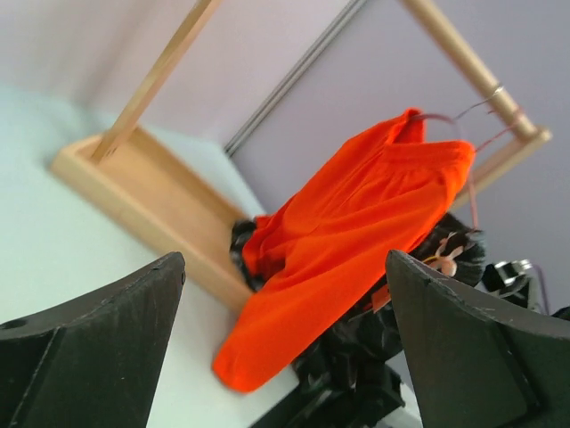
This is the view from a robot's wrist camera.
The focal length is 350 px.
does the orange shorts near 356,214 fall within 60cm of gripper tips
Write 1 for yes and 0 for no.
1
